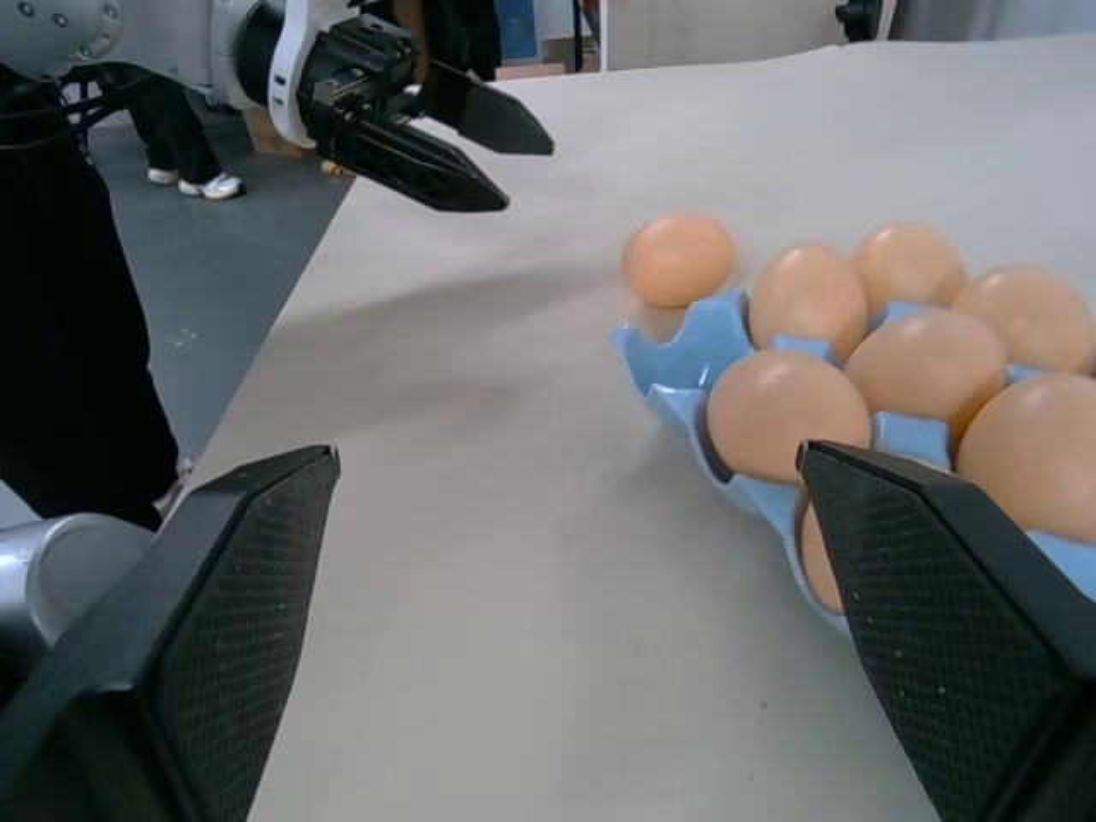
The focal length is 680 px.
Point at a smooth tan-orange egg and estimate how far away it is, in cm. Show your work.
Location: (774, 401)
Endpoints: (716, 451), (846, 379)
Apparent span = sqrt((846 - 716)^2 + (451 - 379)^2) = 149 px
Actual span: about 4.1 cm
Depth = focal length * actual span / apparent span = 680 * 4.1 / 149 = 18.7 cm
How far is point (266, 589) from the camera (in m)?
0.07
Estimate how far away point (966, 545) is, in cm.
6.7
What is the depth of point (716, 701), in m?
0.17
